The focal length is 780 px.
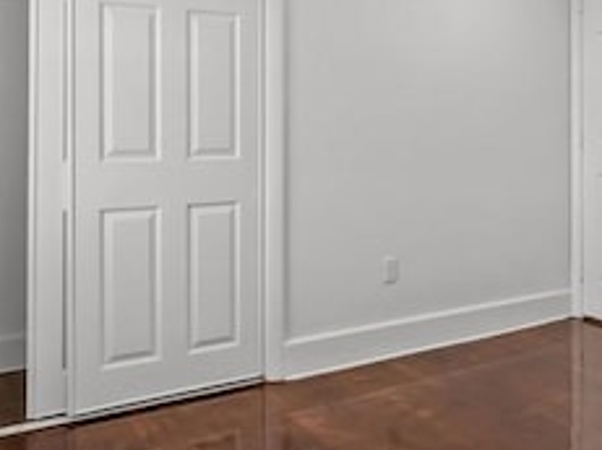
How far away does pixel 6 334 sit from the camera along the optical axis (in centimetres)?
391

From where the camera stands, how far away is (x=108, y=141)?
10.5ft

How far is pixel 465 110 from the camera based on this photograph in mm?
3985

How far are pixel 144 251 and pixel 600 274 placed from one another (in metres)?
2.51

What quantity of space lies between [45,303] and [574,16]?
3117 millimetres

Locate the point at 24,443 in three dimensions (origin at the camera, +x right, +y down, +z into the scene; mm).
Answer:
(-950, 754, 3063)

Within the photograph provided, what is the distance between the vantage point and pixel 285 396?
3401 millimetres

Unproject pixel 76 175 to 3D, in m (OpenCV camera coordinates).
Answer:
(-0.84, -0.21, 3.16)

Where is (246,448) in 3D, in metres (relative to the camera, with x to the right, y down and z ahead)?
(-0.17, 0.77, 2.90)

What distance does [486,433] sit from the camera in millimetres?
2918

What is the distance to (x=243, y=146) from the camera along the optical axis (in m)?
3.45

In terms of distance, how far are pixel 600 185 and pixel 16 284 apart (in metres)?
3.04

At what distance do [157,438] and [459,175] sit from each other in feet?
6.36

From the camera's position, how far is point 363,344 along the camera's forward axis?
3.79m

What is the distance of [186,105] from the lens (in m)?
3.31

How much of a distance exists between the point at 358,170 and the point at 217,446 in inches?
55.6

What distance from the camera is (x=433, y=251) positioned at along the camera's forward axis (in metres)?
3.96

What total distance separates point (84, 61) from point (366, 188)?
140 cm
